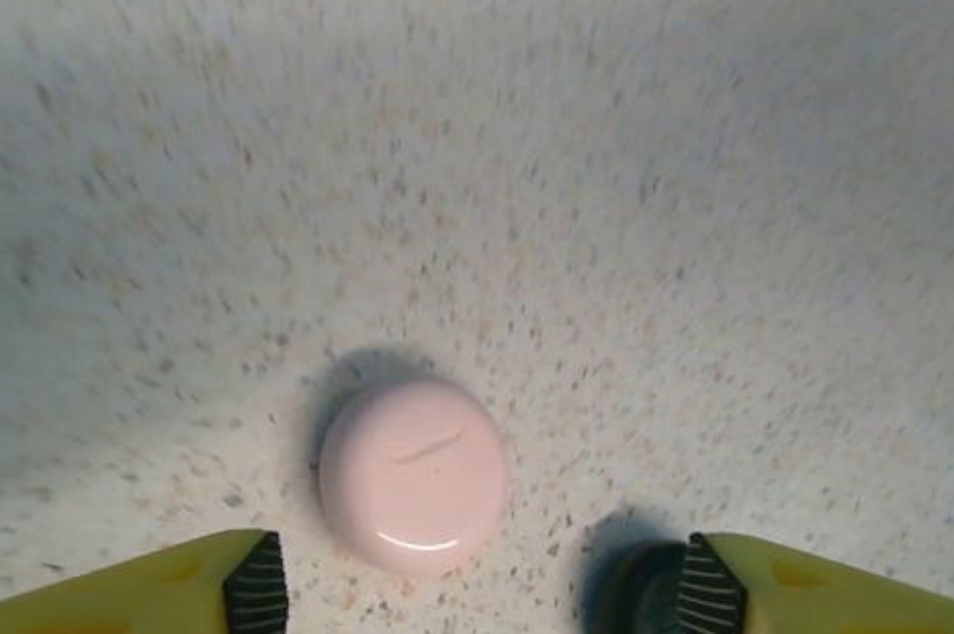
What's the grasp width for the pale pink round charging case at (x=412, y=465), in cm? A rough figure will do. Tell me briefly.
I'd put it at 5 centimetres.

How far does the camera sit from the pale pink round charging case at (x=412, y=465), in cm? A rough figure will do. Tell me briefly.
Looks like 19 centimetres.

